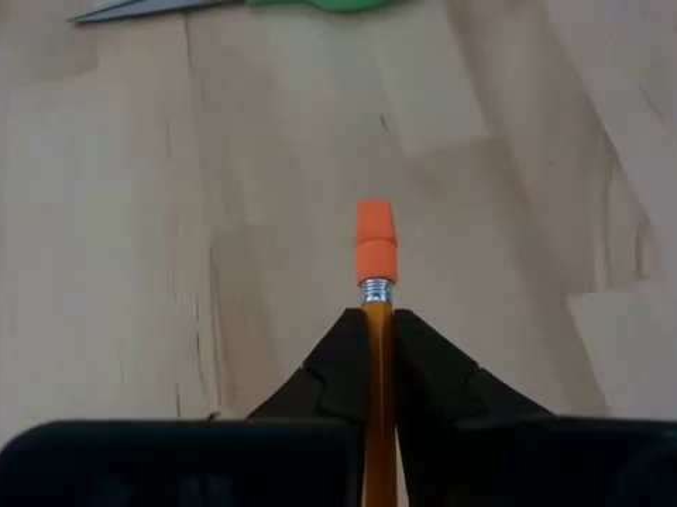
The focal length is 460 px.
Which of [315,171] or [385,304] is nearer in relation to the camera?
[385,304]

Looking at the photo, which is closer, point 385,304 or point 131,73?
point 385,304

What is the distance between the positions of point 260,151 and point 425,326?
143 mm

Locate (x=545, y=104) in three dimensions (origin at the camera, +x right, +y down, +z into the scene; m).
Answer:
(0.097, -0.070, 0.214)

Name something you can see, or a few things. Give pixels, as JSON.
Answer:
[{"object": "orange pencil", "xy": [377, 358]}]

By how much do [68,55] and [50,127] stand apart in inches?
1.74

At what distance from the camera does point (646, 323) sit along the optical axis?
0.179 metres

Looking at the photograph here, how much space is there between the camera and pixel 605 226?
0.193m

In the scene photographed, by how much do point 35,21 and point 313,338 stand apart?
0.755 ft

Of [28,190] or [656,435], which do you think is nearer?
[656,435]

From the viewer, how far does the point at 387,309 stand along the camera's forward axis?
4.15 inches

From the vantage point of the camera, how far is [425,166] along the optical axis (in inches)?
8.09

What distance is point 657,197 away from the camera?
19.6 centimetres

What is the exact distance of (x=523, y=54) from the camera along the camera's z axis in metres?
0.224

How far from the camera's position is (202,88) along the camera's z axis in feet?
0.739

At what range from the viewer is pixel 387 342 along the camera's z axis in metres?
0.094

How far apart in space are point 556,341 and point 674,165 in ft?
0.328

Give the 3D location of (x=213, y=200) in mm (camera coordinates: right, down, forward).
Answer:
(-56, -24, 204)
